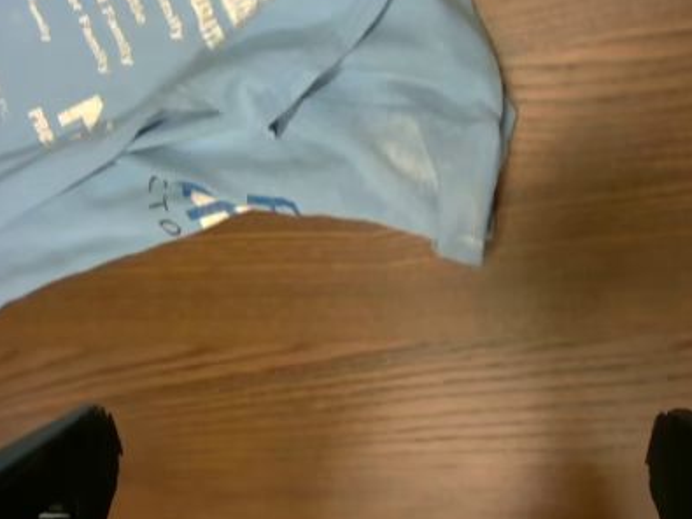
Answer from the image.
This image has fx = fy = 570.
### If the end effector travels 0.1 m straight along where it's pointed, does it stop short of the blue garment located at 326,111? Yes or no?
Yes.

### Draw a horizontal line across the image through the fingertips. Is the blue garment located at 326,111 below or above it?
Above.

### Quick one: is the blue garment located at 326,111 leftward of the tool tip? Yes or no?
Yes.

